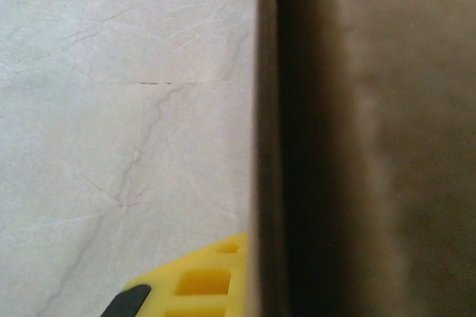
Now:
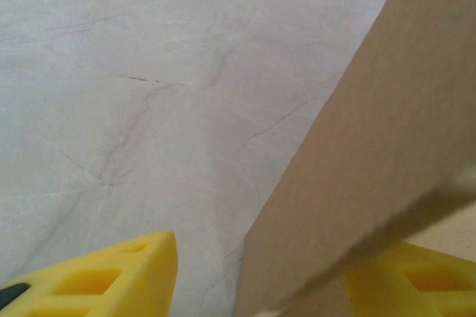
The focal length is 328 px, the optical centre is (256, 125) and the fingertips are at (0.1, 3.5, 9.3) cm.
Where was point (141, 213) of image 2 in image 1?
[158, 233]
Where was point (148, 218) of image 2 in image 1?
[165, 237]
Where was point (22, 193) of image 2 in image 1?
[50, 220]
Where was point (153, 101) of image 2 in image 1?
[165, 108]
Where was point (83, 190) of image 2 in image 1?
[103, 212]
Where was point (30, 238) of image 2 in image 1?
[61, 264]
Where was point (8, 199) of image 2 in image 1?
[39, 227]
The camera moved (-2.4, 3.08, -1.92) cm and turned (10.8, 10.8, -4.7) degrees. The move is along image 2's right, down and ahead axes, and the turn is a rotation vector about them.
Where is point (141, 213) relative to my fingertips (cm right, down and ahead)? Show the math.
Match in image 1: (158, 233)
Lens distortion: small
Without the rotation = (158, 233) rotated by (-10.8, -10.8, 4.7) degrees = (60, 307)
Parallax in y = 307 - 213 = 94 px
Pixels from centre = 307 - 125 = 182 px
Depth = (focal length * move down - pixels from centre * move ahead) / parallax = (328 * 3.08 - 182 * (-1.92)) / 94 = (1010.24 - (-349.44)) / 94 = 1359.68 / 94 = 14.5 cm
Right of the camera = (x - centre x) * depth / focal length = (141 - 256) * 14.5 / 328 = -5.1 cm
Down from the camera = (y - centre y) * depth / focal length = (213 - 125) * 14.5 / 328 = 3.9 cm
Offset = (right, down, depth) - fingertips = (-5.1, 3.9, 14.5) - (0.1, 3.5, 9.3) = (-5.2, 0.4, 5.2) cm
Between the fingers? no
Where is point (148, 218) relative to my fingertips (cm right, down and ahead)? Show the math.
Match in image 1: (165, 237)
Lens distortion: small
Without the rotation = (165, 237) rotated by (-10.8, -10.8, 4.7) degrees = (68, 312)
Parallax in y = 312 - 218 = 94 px
Pixels from centre = 312 - 125 = 187 px
Depth = (focal length * move down - pixels from centre * move ahead) / parallax = (328 * 3.08 - 187 * (-1.92)) / 94 = (1010.24 - (-359.04)) / 94 = 1369.28 / 94 = 14.6 cm
Right of the camera = (x - centre x) * depth / focal length = (148 - 256) * 14.6 / 328 = -4.8 cm
Down from the camera = (y - centre y) * depth / focal length = (218 - 125) * 14.6 / 328 = 4.1 cm
Offset = (right, down, depth) - fingertips = (-4.8, 4.1, 14.6) - (0.1, 3.5, 9.3) = (-4.9, 0.6, 5.3) cm
Between the fingers? no
